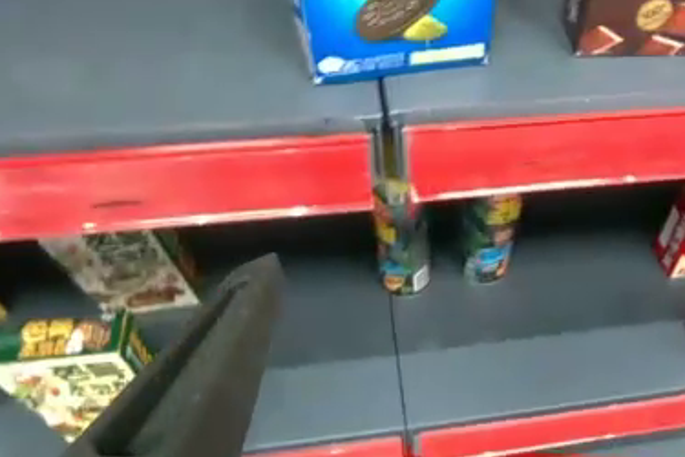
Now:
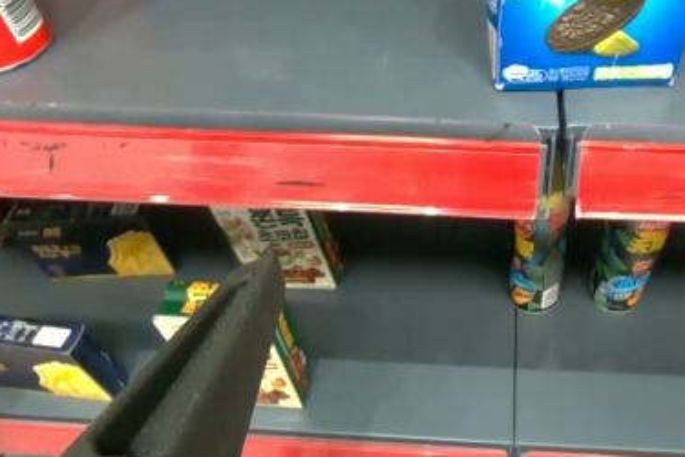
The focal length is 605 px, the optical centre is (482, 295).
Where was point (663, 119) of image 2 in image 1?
[483, 97]
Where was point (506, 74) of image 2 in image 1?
[322, 67]
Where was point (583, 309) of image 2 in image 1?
[455, 286]
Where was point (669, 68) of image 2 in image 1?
[480, 47]
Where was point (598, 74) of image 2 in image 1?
[413, 58]
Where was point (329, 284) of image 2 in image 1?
[191, 300]
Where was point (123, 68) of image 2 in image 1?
out of view
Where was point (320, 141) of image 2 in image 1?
[133, 157]
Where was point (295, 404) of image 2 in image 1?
hidden
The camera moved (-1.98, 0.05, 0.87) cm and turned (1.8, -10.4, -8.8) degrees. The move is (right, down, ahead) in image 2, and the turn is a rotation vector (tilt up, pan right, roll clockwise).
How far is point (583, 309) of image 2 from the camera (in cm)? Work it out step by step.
Same point in image 1: (455, 286)
Lens distortion: small
Corrected for the turn = (455, 286) rotated by (-1.8, 10.4, 8.8) degrees = (565, 309)
Parallax in x = 565 − 583 = -18 px
Pixels from centre = 565 − 482 = 83 px
Depth = (focal length × move right − pixels from centre × move ahead) ÷ parallax = (605 × (-1.98) − 83 × 0.87) ÷ (-18) = (-1197.9 − 72.21) ÷ (-18) = -1270.11 ÷ (-18) = 70.6 cm
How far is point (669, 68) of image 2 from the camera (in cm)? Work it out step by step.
Same point in image 1: (480, 47)
Lens distortion: small
Corrected for the turn = (480, 47) rotated by (-1.8, 10.4, 8.8) degrees = (627, 75)
Parallax in x = 627 − 669 = -42 px
Pixels from centre = 627 − 482 = 145 px
Depth = (focal length × move right − pixels from centre × move ahead) ÷ parallax = (605 × (-1.98) − 145 × 0.87) ÷ (-42) = (-1197.9 − 126.15) ÷ (-42) = -1324.05 ÷ (-42) = 31.5 cm
